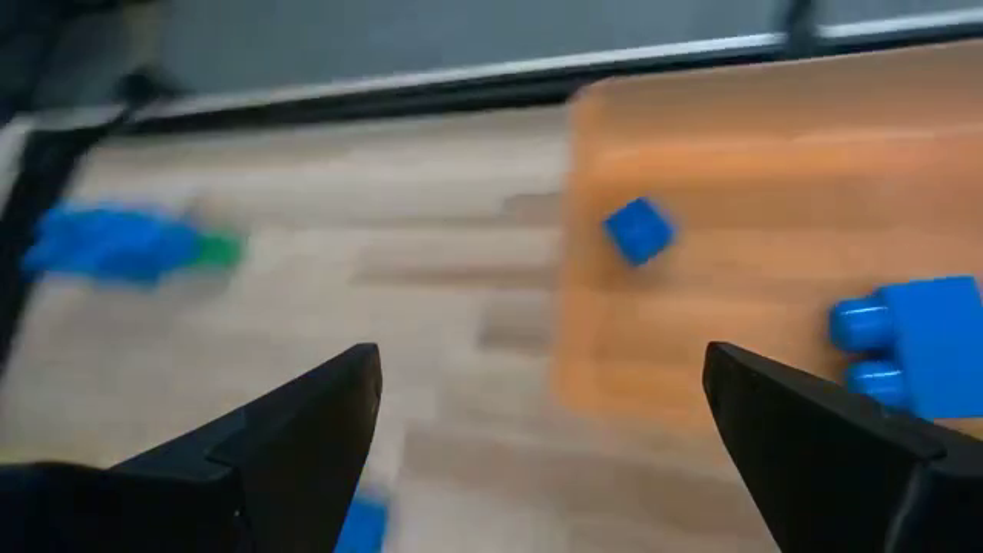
remaining stroke from the jaw tips to the orange tray at (807, 160) (cm):
21.4
the orange tray at (807, 160) vertical alignment error from the gripper's centerline, hand camera (cm):
up 1.6
the small blue block at (639, 229) depth along approach from fingertips (cm):
19.5
required lateral move for the small blue block at (639, 229):
right
the orange tray at (807, 160) offset from gripper (L/R) (cm):
right 17.6
